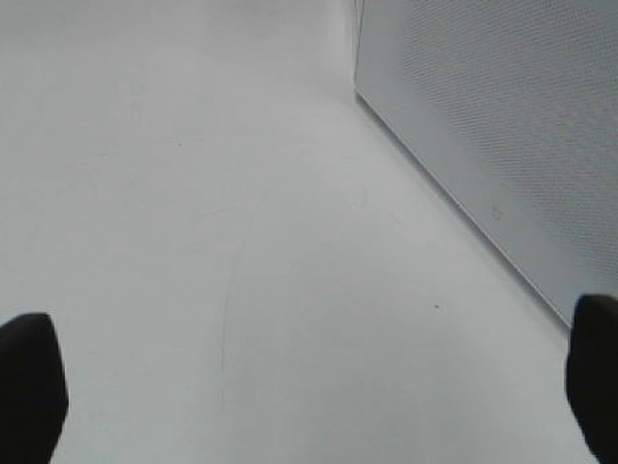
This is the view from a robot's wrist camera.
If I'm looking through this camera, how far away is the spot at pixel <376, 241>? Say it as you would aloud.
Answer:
Forty-six centimetres
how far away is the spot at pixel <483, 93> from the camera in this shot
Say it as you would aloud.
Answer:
Forty centimetres
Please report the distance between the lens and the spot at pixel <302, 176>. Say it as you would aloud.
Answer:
Fifty centimetres
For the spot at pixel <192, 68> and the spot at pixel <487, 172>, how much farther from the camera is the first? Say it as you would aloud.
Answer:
Fifteen centimetres
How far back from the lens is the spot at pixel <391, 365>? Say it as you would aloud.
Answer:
Forty centimetres
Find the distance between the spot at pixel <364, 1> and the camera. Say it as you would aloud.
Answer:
Forty-nine centimetres
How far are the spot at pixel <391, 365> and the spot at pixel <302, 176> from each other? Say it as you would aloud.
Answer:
Seventeen centimetres
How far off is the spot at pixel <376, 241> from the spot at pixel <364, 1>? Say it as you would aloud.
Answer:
Eighteen centimetres
